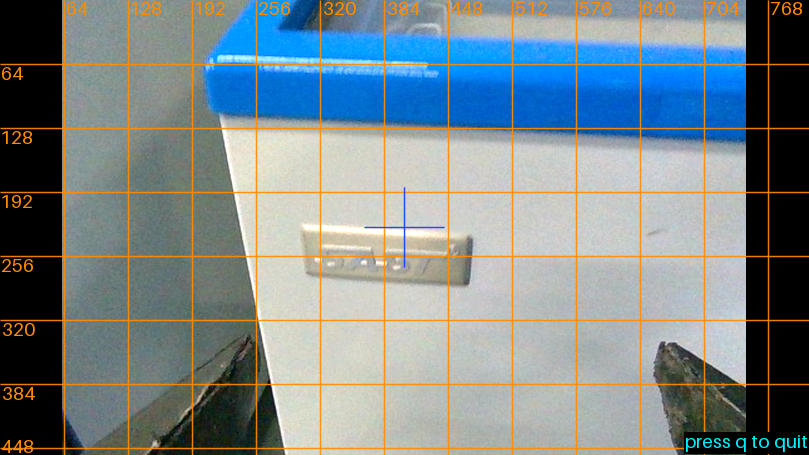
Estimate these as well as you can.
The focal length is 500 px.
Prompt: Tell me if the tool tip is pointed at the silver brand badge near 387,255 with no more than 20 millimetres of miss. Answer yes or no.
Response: no

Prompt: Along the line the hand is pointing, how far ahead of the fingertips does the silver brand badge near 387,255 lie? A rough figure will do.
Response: 123 millimetres

